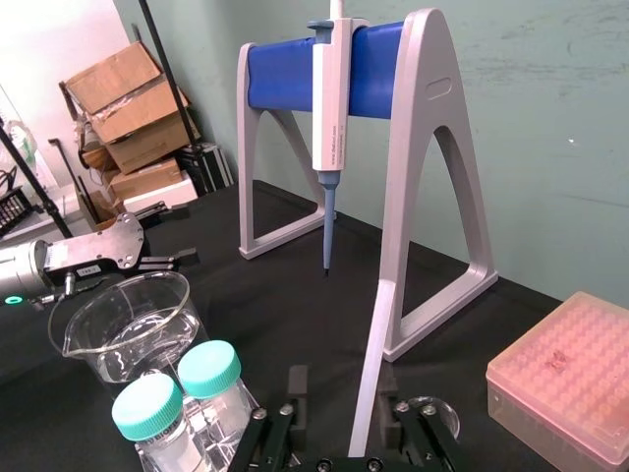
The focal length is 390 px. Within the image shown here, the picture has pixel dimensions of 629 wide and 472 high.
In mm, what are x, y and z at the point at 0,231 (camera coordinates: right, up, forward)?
(-897, 30, 1083)

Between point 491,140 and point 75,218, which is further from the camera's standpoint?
point 75,218

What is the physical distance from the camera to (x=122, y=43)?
2.179 m

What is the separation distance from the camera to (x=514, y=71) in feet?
1.881

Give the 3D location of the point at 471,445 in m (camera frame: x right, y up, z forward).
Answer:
(0.108, -0.144, 0.270)

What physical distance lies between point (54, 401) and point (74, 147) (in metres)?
2.246

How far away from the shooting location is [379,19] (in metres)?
0.733

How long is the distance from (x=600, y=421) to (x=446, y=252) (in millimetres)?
642

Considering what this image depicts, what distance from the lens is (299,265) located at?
1.706ft

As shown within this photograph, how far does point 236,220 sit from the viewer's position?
68.5cm

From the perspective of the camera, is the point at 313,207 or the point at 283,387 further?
the point at 313,207

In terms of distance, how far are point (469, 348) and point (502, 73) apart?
1.498 ft

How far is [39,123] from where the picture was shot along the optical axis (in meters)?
2.076

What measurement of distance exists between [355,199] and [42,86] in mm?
1979

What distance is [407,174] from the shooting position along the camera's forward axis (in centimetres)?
28.7

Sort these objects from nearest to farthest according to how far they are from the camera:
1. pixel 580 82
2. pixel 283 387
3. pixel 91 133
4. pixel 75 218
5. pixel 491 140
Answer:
1. pixel 283 387
2. pixel 580 82
3. pixel 491 140
4. pixel 75 218
5. pixel 91 133

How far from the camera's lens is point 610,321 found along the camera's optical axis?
0.275m

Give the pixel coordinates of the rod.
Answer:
[371,374]
